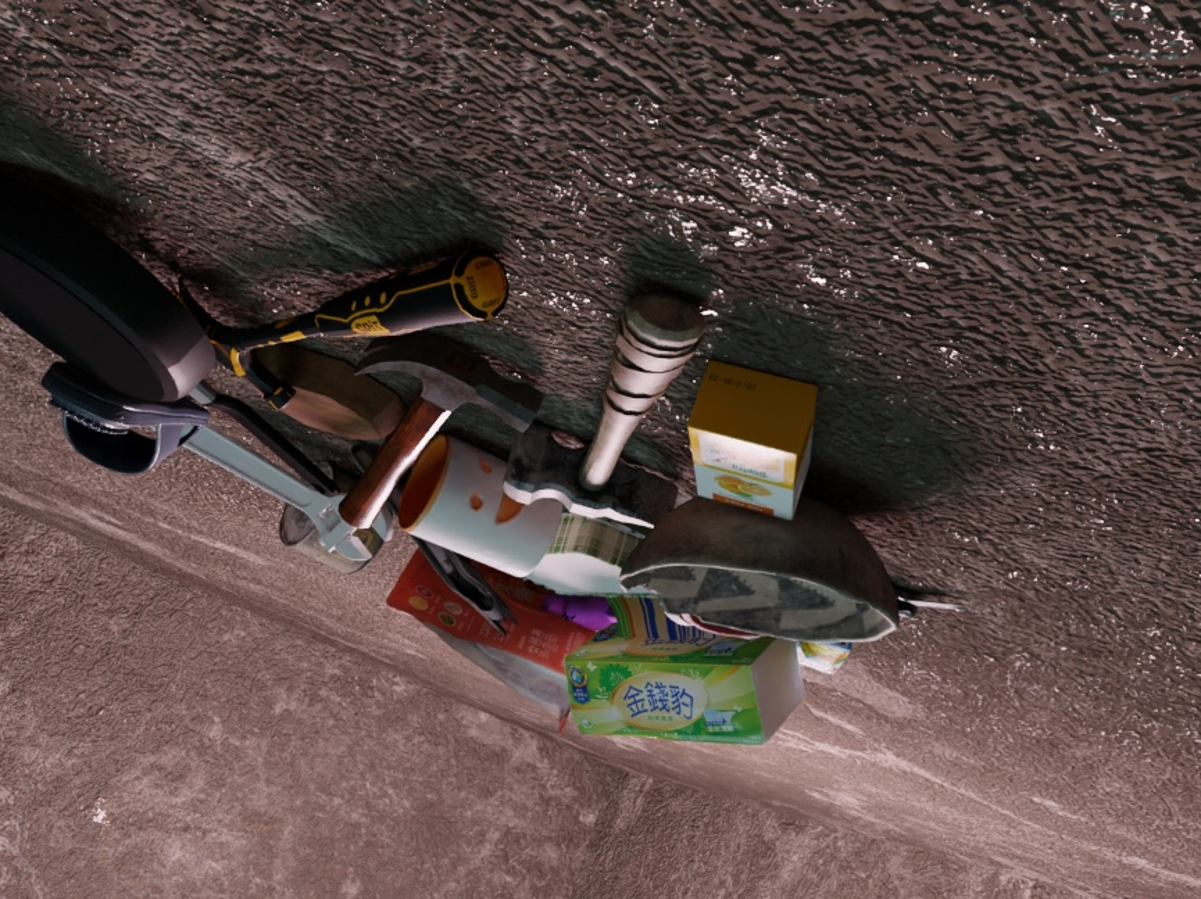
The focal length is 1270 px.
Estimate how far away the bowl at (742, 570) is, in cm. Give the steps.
Endpoints: (621, 573), (892, 582)
True size ≈ 17.9 cm
Size in pixels = √((892 − 621)² + (582 − 573)²) = 271 px
Distance from the camera = focal length × true size / size in pixels = 1270 × 17.9 / 271 = 83.9 cm
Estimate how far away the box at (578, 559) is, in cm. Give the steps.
Endpoints: (527, 578), (642, 535)
True size ≈ 10.8 cm
Size in pixels = √((642 − 527)² + (578 − 535)²) = 123 px
Distance from the camera = focal length × true size / size in pixels = 1270 × 10.8 / 123 = 111.5 cm
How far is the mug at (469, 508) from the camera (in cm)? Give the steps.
Endpoints: (408, 477), (553, 539)
True size ≈ 12.4 cm
Size in pixels = √((553 − 408)² + (539 − 477)²) = 158 px
Distance from the camera = focal length × true size / size in pixels = 1270 × 12.4 / 158 = 99.7 cm
